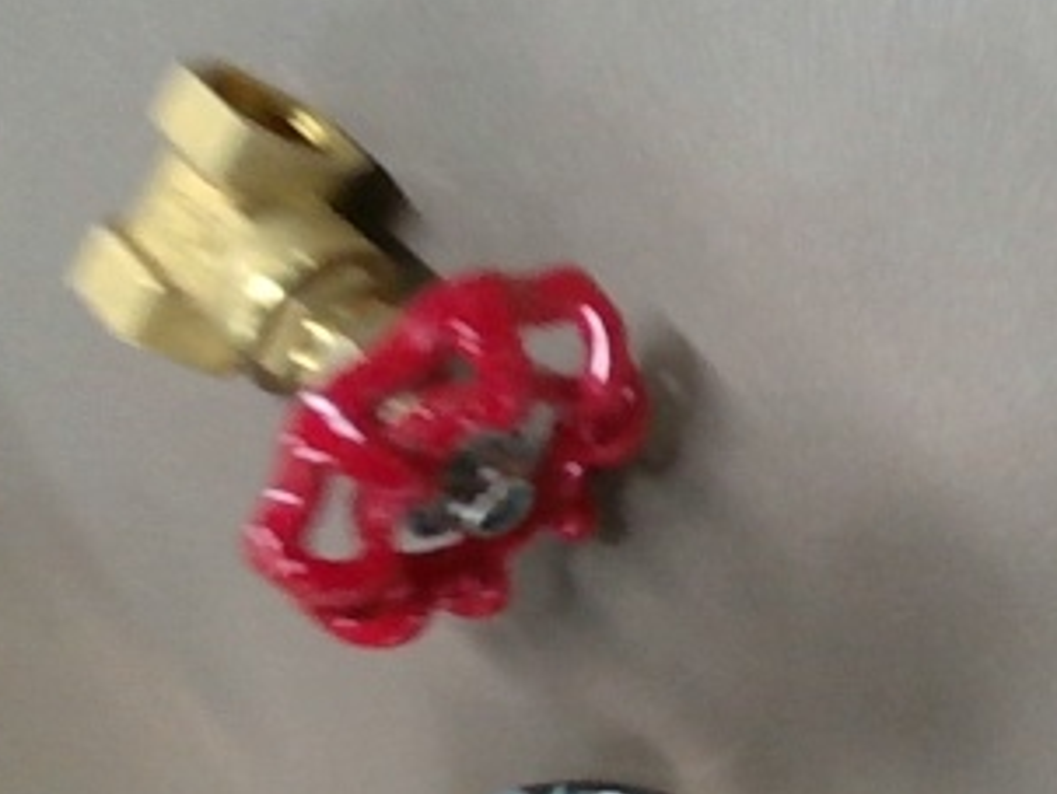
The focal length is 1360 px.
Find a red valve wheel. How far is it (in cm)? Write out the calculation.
Location: (467, 442)
Endpoints: (291, 597), (617, 312)
Span in pixels = sqrt((617 - 291)**2 + (597 - 312)**2) = 433 px
Actual span ~ 4.8 cm
Depth = focal length * actual span / span in pixels = 1360 * 4.8 / 433 = 15.1 cm
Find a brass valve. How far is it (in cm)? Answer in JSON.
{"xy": [236, 267], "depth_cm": 16.5}
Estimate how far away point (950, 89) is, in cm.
15.8
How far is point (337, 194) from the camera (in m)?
0.176
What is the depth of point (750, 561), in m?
0.176
